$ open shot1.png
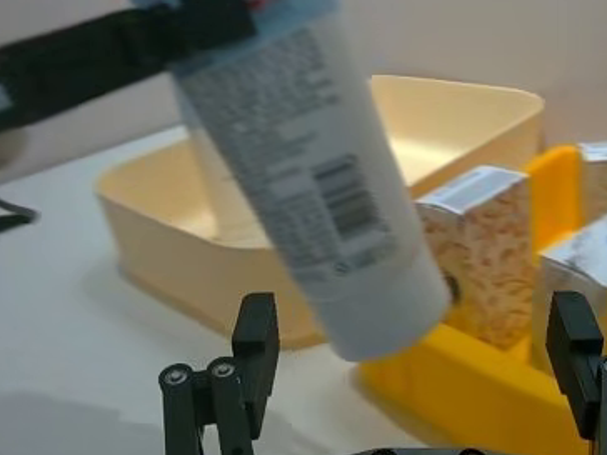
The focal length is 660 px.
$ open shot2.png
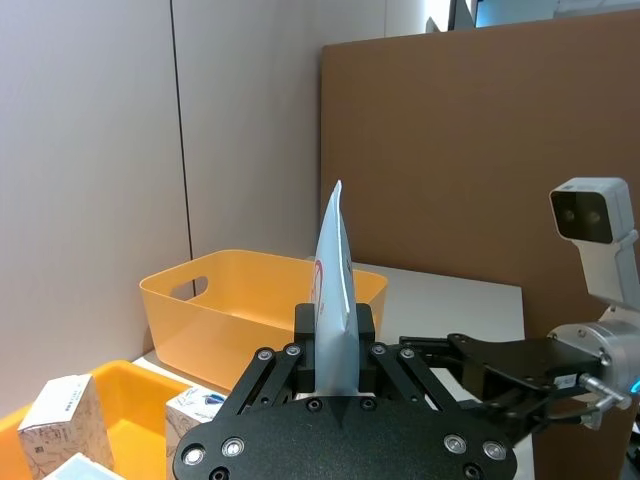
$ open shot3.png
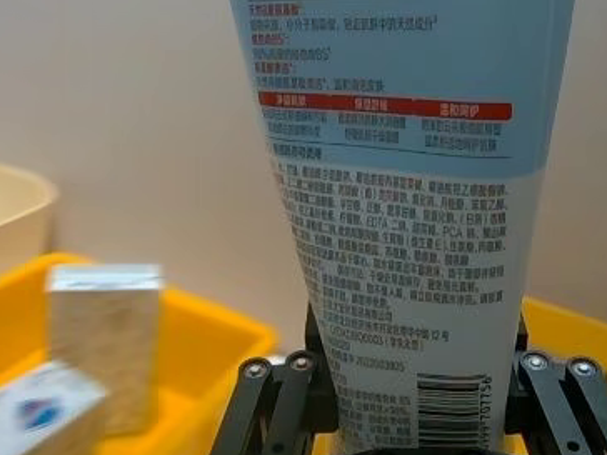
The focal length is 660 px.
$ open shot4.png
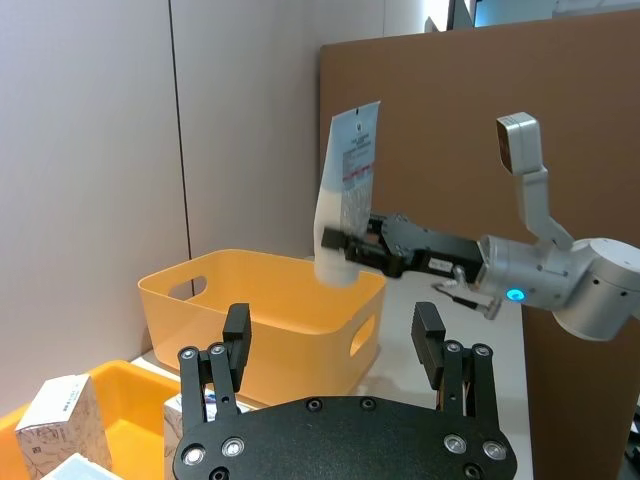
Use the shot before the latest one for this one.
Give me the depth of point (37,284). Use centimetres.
It's 46.3 cm away.
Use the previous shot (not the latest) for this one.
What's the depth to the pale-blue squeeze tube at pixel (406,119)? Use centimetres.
About 10.7 cm.
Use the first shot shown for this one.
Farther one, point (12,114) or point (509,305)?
Point (509,305) is deeper.
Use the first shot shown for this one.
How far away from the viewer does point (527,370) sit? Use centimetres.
Looks like 26.6 cm.
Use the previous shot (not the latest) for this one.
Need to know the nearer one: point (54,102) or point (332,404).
Point (332,404) is closer.
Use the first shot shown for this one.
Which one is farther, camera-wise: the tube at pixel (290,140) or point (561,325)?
It would be the tube at pixel (290,140).
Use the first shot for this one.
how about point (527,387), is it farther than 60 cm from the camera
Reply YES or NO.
NO
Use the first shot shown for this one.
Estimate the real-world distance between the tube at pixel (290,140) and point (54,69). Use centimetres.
~7.5 cm
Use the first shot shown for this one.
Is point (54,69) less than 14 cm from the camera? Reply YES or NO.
NO
